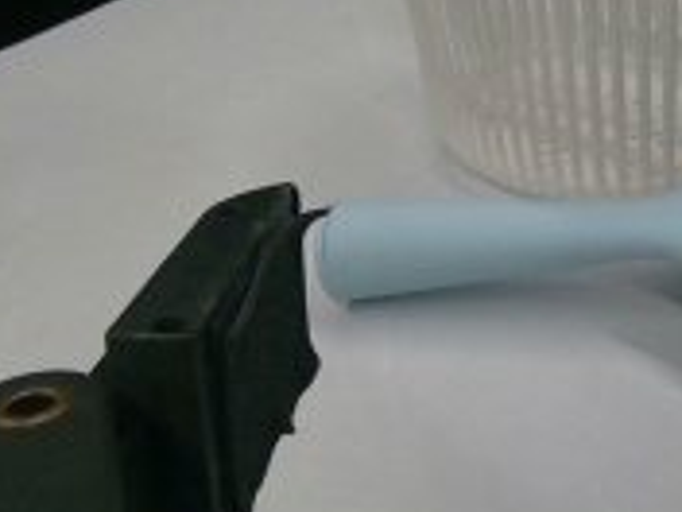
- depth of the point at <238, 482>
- about 3.2 inches
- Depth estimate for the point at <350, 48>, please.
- about 16.4 inches
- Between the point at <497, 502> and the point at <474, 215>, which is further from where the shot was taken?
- the point at <474, 215>
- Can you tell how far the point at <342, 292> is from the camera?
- about 9.9 inches
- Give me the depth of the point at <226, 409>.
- about 3.0 inches
